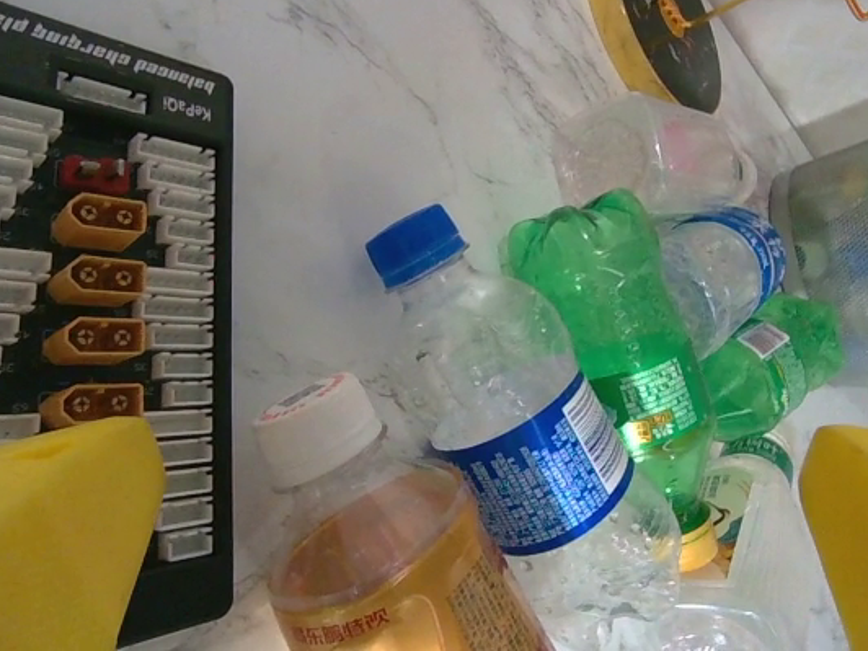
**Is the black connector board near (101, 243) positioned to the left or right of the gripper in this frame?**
left

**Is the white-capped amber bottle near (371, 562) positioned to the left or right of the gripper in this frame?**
left

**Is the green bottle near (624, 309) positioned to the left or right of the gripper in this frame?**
right

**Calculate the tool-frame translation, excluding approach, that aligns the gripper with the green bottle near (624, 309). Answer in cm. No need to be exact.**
6 right and 7 down

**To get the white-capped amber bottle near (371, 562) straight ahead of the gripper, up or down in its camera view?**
down

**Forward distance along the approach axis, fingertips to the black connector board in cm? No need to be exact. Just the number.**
6

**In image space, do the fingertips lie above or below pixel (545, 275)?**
below

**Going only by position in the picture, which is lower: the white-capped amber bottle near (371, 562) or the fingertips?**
the white-capped amber bottle near (371, 562)

